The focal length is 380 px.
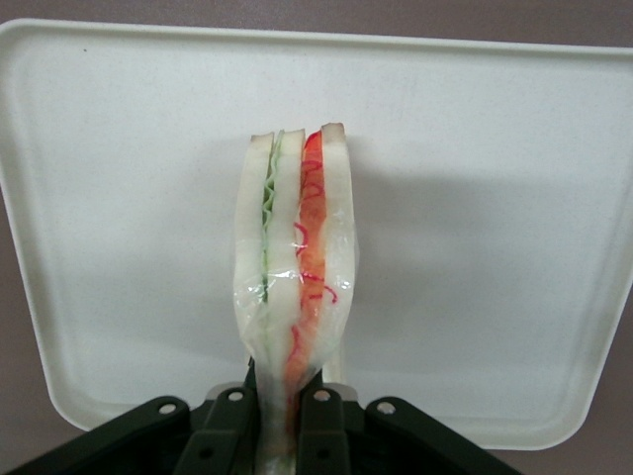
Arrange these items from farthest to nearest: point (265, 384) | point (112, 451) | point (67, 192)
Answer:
1. point (67, 192)
2. point (265, 384)
3. point (112, 451)

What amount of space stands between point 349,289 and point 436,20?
15.2 cm

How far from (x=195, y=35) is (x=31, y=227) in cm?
15.6

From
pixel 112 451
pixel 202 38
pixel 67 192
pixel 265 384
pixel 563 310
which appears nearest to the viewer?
pixel 112 451

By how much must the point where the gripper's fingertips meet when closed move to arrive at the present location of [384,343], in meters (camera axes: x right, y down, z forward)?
(0.057, 0.017, 0.101)

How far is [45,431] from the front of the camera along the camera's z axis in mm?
295

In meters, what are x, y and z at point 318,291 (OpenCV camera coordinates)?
(0.000, 0.018, 0.144)

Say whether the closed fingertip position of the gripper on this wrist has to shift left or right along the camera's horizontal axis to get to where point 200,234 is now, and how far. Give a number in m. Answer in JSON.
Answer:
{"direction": "left", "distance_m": 0.062}

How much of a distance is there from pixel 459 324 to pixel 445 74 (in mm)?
157

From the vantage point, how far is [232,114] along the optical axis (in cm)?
21.6

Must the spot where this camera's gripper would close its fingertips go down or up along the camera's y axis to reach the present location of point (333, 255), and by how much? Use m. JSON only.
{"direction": "up", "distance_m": 0.047}

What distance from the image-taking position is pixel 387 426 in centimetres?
10.2

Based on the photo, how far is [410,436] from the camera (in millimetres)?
97

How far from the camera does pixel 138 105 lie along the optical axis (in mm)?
215

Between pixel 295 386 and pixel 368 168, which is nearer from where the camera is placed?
pixel 295 386

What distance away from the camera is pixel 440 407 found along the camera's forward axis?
0.924 feet

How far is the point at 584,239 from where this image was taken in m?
0.24

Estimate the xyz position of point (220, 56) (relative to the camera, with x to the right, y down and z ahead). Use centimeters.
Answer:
(-5.4, -10.0, 20.6)

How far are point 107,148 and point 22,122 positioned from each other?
0.05 metres

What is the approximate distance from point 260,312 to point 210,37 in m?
0.15

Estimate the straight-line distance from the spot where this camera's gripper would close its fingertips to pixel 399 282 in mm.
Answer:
110

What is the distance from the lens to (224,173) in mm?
227

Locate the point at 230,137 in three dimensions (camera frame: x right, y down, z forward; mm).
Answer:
(-51, -61, 220)

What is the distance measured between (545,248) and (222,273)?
20.6 cm

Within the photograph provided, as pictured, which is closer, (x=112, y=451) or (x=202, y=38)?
(x=112, y=451)

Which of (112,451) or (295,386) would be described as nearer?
(112,451)

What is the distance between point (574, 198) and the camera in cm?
22.9
